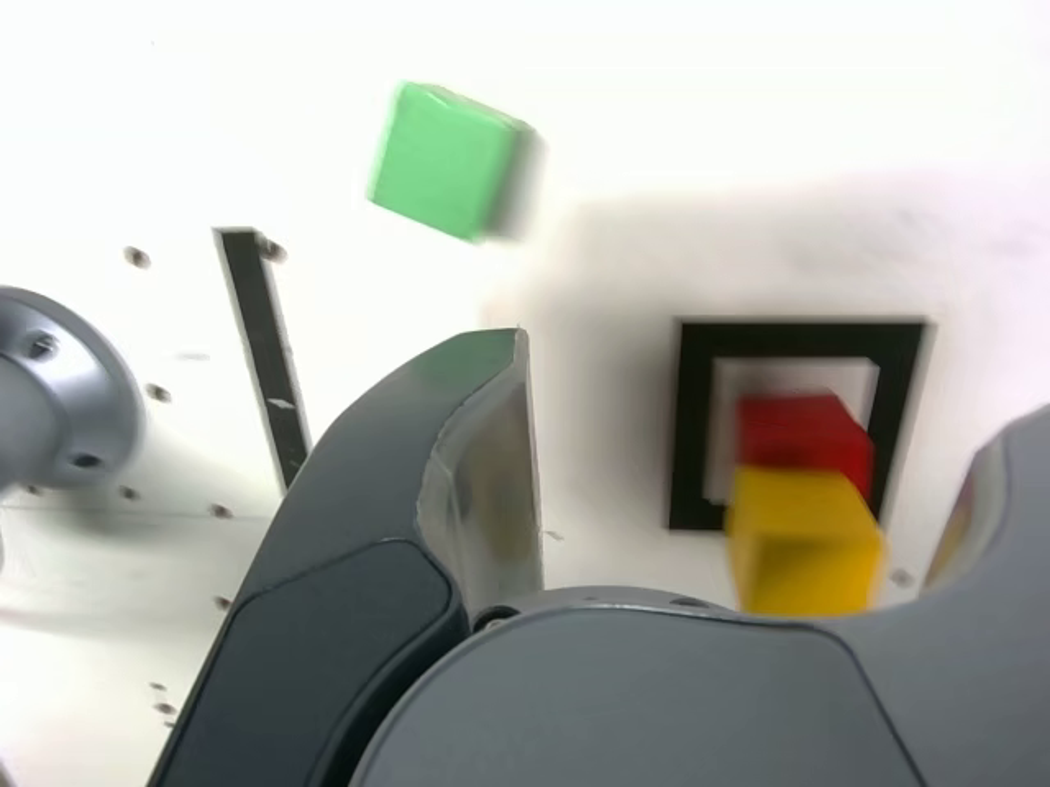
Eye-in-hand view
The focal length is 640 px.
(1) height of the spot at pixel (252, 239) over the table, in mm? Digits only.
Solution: 0
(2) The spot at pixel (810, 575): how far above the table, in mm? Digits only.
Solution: 80
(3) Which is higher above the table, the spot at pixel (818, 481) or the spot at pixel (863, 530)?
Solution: spot at pixel (863, 530)
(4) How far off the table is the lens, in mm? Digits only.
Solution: 253
